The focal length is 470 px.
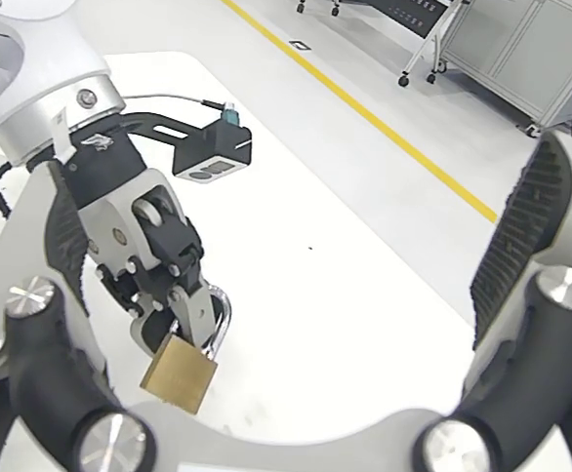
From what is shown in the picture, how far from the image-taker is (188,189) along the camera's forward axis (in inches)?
19.88

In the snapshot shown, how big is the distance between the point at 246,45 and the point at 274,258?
98.03 inches

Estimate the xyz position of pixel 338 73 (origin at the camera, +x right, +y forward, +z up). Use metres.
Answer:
(0.347, 2.811, 1.007)

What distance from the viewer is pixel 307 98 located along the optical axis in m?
2.45

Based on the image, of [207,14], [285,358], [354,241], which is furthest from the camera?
[207,14]

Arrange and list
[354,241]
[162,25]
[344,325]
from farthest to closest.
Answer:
1. [162,25]
2. [354,241]
3. [344,325]

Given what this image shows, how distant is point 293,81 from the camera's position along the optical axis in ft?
8.31

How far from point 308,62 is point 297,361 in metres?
2.64

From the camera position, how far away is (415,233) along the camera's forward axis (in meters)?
1.93

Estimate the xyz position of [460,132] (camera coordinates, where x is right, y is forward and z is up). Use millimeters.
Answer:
(1059, 2765, 616)

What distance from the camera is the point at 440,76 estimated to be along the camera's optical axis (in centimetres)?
336.3

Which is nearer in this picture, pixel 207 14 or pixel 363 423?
pixel 363 423

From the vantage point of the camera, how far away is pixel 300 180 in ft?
1.90

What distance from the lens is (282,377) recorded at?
1.314 ft

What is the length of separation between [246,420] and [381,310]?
179mm

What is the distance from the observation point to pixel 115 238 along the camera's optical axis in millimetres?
279

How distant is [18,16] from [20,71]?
0.096 feet

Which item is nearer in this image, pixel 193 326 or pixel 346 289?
pixel 193 326

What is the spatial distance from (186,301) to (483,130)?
3.00 meters

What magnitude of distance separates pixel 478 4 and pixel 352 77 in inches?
47.42

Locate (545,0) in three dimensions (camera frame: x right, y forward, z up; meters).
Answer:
(1.726, 2.843, 1.521)

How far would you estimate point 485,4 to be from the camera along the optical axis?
310.0 centimetres
